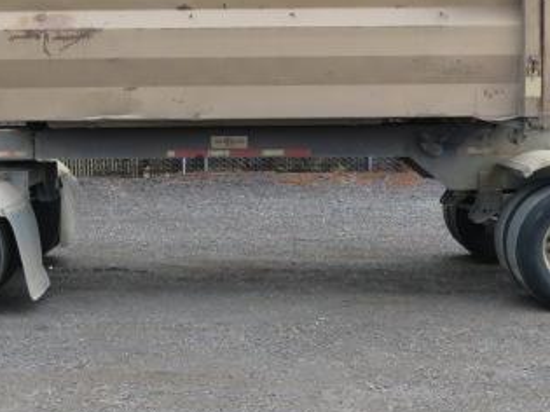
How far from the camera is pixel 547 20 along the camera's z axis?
683cm

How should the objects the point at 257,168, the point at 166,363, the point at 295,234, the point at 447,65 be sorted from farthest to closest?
the point at 257,168
the point at 295,234
the point at 447,65
the point at 166,363

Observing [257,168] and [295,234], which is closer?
[295,234]

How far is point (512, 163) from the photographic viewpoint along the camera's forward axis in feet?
23.4

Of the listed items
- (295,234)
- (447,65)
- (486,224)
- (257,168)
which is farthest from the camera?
(257,168)

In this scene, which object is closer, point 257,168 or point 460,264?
point 460,264

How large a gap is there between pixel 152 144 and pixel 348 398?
2943 mm

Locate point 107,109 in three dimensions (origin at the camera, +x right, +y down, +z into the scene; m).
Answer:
(-1.24, -0.71, 6.79)

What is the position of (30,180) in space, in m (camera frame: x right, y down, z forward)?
(-1.98, -0.20, 7.46)

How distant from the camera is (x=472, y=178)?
24.5ft

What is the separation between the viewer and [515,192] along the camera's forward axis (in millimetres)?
7360

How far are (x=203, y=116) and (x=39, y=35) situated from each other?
133cm

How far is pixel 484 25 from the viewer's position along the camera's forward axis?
6.83 metres

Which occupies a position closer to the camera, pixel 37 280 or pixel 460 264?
pixel 37 280

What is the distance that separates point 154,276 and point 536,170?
341cm

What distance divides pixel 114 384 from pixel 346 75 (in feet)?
9.45

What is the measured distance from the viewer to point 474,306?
7215 millimetres

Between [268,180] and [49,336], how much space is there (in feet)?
27.1

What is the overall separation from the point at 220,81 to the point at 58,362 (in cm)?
235

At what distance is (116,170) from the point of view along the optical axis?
1472cm

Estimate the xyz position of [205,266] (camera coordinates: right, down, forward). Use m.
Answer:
(-0.66, 0.56, 8.77)

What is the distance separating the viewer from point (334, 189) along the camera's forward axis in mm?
13640

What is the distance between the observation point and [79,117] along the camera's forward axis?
677 cm
